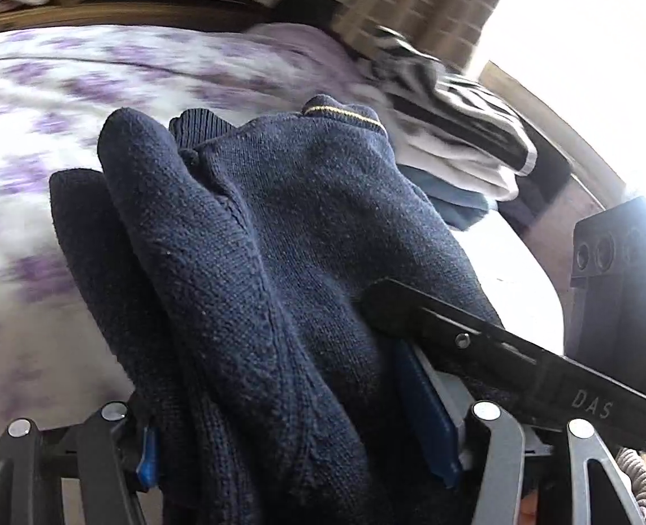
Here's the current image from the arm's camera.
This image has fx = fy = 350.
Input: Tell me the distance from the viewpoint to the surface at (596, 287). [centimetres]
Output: I'd estimate 14.9 centimetres.
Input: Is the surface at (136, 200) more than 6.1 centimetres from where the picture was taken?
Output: yes
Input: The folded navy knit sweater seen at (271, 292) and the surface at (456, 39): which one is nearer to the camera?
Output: Should be the folded navy knit sweater seen at (271, 292).
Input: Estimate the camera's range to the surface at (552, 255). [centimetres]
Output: I'd say 71.7 centimetres.
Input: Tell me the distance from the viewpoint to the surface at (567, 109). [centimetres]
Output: I'd estimate 69.9 centimetres.
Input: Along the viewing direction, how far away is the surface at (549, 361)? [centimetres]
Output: That's 9.0 centimetres.
